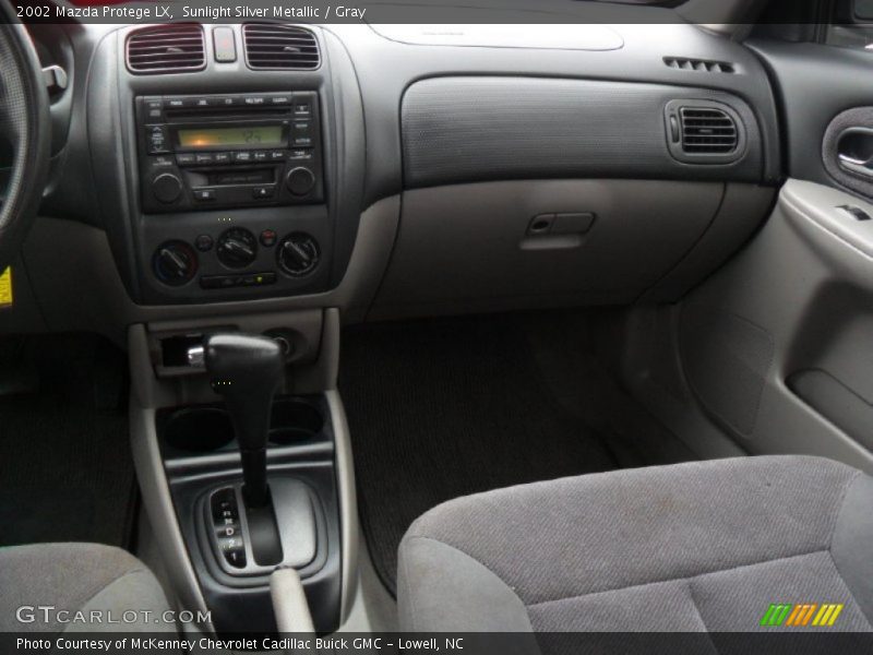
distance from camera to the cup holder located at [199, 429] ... 1.65 m.
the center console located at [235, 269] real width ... 0.22 m.
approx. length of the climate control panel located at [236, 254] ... 0.20 m.
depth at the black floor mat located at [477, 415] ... 2.01 m.
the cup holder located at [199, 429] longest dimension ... 0.08 m.
